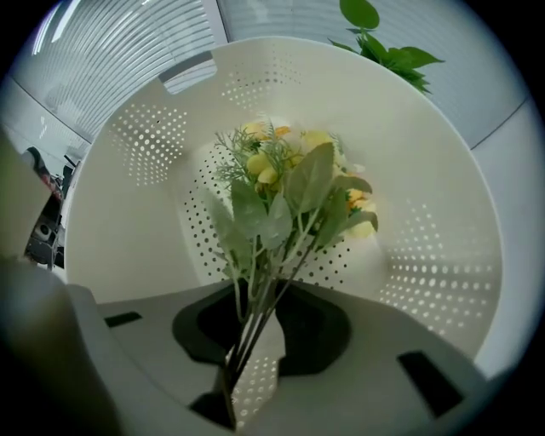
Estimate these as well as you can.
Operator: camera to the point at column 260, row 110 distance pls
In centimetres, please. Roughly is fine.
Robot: Approximately 19 cm
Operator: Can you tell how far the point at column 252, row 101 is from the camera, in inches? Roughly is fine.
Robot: Approximately 7 in
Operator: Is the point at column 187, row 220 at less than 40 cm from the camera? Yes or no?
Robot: Yes
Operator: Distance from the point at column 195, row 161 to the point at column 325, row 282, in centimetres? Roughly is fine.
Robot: Approximately 28 cm
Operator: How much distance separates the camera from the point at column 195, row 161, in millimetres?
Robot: Approximately 201 mm
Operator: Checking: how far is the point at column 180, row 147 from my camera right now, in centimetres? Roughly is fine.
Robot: Approximately 18 cm
